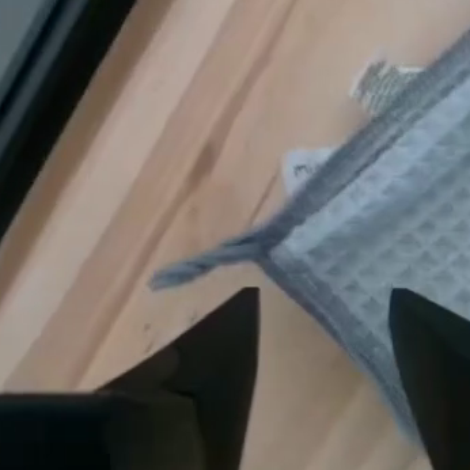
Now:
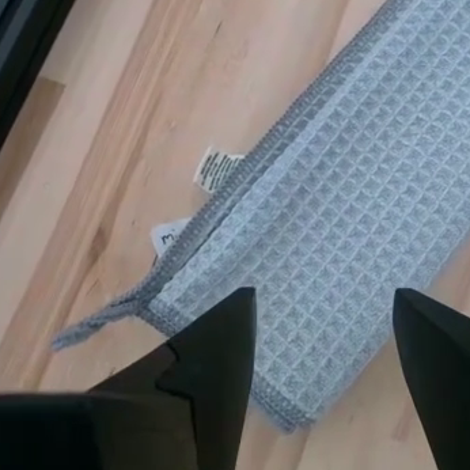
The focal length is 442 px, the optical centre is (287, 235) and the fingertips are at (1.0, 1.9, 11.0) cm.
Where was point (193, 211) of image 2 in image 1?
[342, 137]
